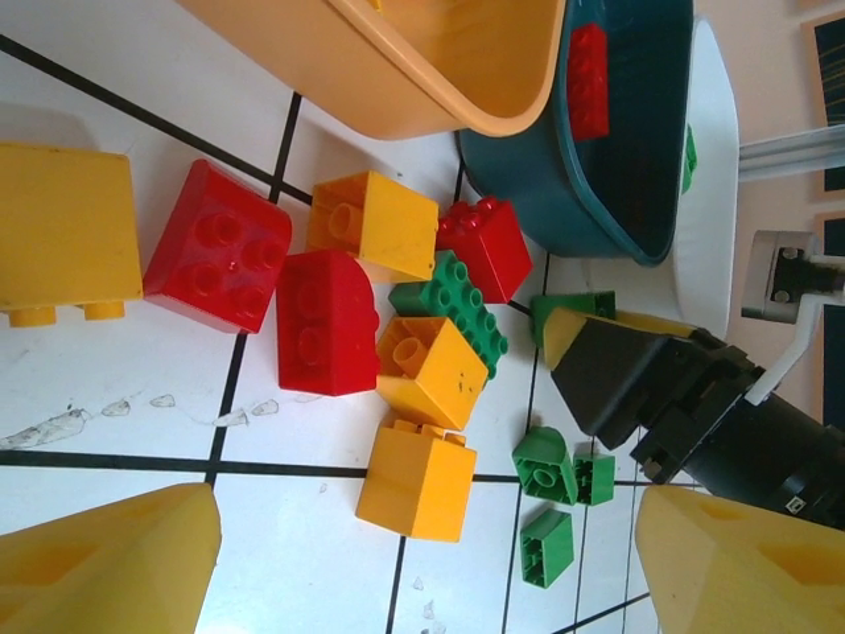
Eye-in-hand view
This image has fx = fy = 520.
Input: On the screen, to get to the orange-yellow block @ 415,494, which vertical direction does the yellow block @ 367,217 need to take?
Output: down
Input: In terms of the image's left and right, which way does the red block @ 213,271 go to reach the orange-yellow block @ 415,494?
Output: right
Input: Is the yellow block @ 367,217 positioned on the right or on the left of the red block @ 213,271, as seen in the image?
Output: right
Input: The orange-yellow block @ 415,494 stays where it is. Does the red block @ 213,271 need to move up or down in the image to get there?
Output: down
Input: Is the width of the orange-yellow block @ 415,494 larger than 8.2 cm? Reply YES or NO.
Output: NO
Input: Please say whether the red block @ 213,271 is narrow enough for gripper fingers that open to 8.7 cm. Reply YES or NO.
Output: YES
